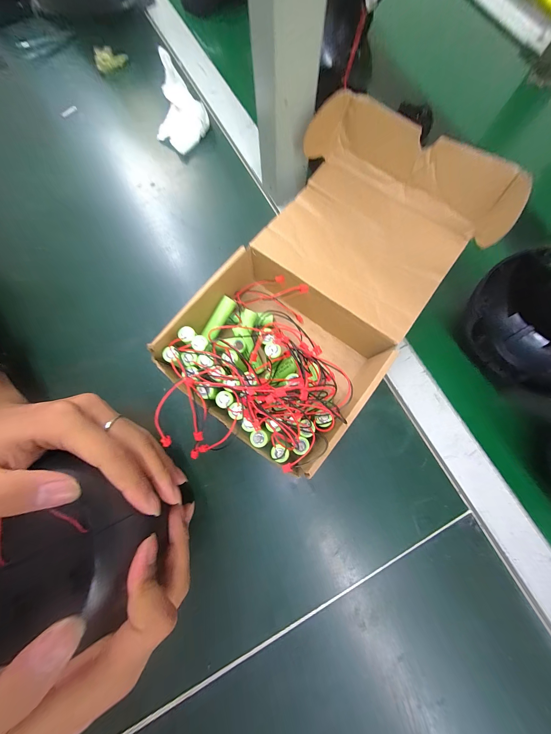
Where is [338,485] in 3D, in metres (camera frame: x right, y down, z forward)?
(0.063, 0.118, 0.244)

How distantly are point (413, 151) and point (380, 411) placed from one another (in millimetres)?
236

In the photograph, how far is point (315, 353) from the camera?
0.624ft

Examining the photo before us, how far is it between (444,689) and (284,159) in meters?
0.509

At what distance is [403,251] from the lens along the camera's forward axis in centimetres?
23.1

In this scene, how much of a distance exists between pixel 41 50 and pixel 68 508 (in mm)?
621

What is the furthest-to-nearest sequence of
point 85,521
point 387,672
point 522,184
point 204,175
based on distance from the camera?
point 204,175, point 387,672, point 522,184, point 85,521

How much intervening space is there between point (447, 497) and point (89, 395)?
0.324 meters

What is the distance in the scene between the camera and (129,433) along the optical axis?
0.184 metres

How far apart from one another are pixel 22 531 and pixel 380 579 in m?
0.284

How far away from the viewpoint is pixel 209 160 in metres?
0.310

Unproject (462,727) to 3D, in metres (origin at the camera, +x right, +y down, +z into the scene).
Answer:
(0.154, 0.297, 0.202)

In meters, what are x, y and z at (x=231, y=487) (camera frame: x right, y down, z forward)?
(-0.043, 0.117, 0.238)

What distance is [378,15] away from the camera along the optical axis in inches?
13.52

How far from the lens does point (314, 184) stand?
0.800 feet

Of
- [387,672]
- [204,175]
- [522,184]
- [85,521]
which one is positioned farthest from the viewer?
[204,175]

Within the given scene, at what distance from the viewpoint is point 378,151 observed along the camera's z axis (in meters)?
0.227

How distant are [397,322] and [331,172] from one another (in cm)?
16.5

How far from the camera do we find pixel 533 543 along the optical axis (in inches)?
8.72

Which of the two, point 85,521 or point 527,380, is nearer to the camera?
point 85,521

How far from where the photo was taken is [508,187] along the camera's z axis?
7.64 inches

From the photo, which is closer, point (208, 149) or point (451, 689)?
point (451, 689)
